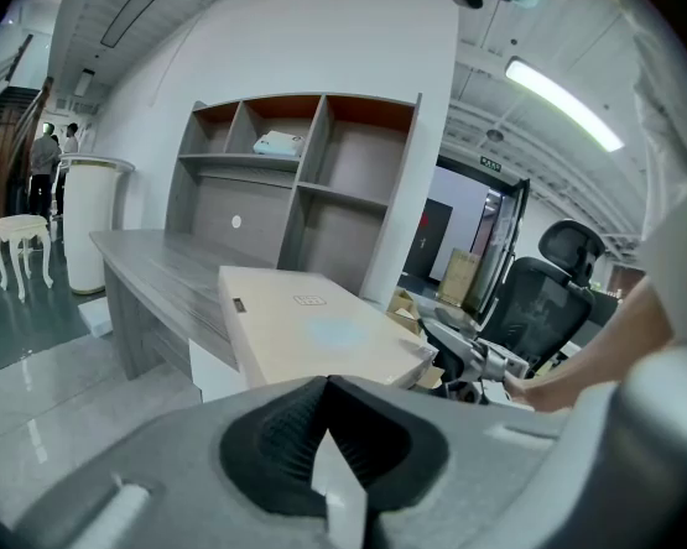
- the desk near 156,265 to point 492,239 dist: 401.3 cm
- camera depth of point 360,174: 55.5 cm
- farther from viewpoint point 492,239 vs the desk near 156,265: point 492,239
